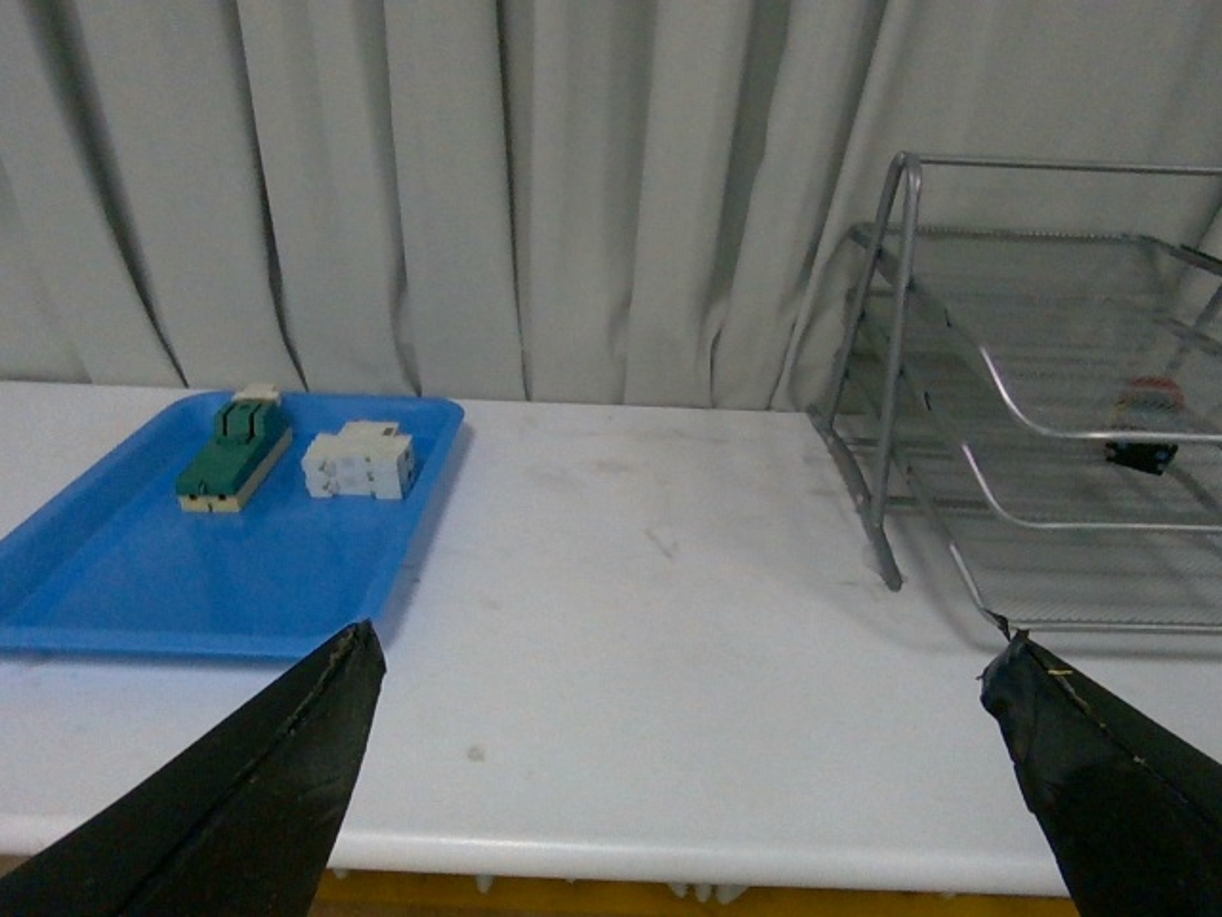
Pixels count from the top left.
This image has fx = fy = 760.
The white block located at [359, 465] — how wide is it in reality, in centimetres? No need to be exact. 8 centimetres.
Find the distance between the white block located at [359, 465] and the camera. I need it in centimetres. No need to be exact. 59 centimetres.
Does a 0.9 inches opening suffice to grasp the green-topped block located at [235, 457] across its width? No.
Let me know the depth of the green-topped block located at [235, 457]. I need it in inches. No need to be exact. 23 inches.
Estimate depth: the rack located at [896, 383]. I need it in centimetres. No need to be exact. 53 centimetres.
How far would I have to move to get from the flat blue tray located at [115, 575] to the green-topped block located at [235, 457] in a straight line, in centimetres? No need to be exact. 12 centimetres.
